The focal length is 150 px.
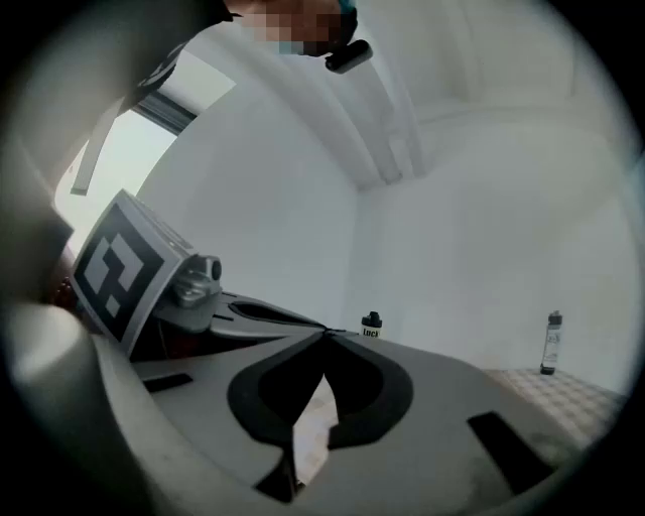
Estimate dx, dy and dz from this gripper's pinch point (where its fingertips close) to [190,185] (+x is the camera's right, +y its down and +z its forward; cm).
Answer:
(-40.1, -26.6, 25.0)

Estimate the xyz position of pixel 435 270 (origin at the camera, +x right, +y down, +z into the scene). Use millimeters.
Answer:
(571, 80, 663)

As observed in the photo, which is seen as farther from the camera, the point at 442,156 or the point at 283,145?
the point at 442,156

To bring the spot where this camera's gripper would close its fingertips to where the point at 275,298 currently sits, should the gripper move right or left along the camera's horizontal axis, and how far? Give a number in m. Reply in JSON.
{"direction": "left", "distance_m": 0.185}

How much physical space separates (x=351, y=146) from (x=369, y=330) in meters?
1.03

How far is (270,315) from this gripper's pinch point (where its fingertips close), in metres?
0.06

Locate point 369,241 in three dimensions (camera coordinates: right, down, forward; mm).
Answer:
(305, -89, 973)

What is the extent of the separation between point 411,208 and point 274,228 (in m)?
0.81

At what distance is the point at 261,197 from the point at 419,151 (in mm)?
916

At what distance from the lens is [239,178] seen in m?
0.47

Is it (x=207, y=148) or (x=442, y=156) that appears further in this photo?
(x=442, y=156)

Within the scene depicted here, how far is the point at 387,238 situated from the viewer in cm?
89.7

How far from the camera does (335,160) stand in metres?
0.89

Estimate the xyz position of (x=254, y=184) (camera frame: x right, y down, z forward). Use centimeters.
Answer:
(-26.1, -26.6, 51.9)

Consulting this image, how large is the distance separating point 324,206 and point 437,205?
26.53 inches

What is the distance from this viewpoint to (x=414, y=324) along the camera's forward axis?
646 mm

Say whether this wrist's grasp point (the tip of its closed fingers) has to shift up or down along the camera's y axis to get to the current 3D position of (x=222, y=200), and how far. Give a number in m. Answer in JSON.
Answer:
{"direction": "up", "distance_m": 0.236}

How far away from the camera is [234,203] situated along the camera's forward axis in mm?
469

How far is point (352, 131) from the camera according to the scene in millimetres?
744

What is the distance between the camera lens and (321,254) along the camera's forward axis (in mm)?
789

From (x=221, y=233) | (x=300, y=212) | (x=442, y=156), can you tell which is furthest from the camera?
(x=442, y=156)

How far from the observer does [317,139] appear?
771 mm

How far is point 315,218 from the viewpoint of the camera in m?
0.76

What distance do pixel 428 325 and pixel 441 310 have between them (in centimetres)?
9.2

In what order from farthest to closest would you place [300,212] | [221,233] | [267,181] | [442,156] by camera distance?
[442,156], [300,212], [267,181], [221,233]

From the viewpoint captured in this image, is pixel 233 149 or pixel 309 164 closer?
pixel 233 149

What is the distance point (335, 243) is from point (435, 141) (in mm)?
1147
